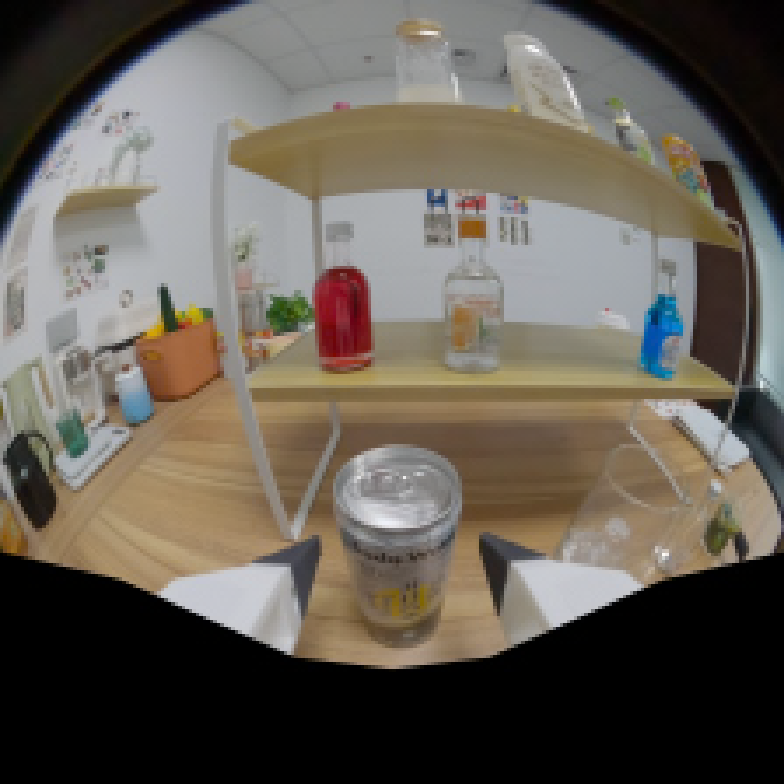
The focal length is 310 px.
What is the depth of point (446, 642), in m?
0.161
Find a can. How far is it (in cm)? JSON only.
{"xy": [397, 509], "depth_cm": 11.0}
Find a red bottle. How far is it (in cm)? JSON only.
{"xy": [341, 295], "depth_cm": 18.0}
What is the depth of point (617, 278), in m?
1.671
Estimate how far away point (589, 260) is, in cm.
166.1
